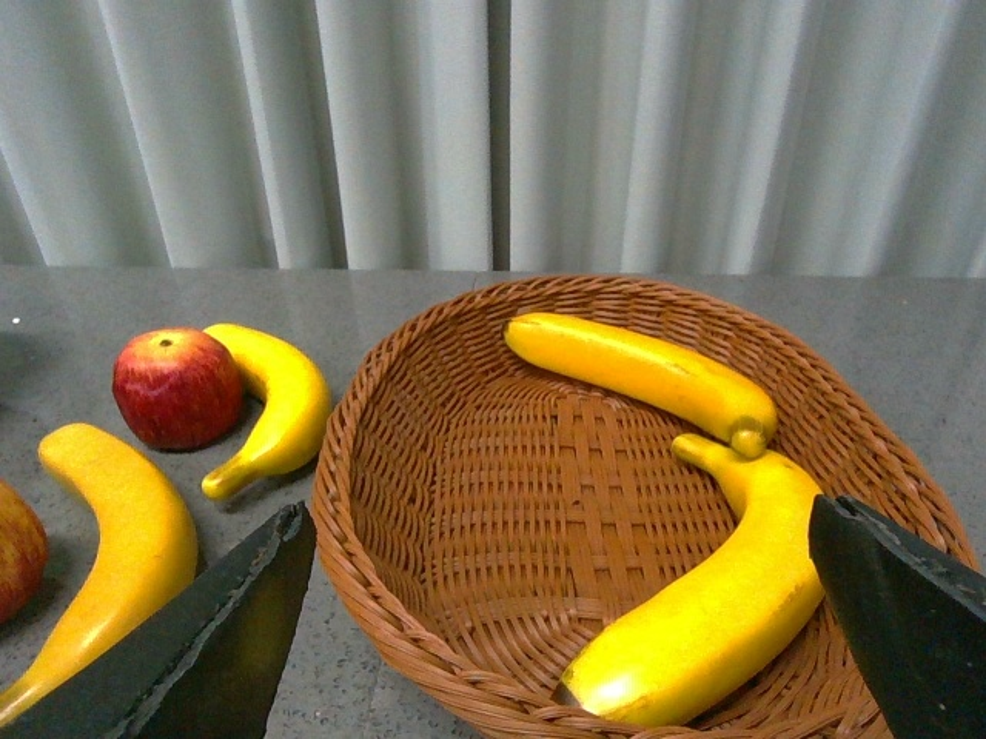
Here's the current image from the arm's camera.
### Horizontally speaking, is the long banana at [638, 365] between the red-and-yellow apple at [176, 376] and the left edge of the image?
No.

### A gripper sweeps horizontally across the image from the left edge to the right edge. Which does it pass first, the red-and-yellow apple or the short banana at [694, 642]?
The red-and-yellow apple.

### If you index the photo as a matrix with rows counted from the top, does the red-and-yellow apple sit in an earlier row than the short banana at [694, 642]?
Yes.

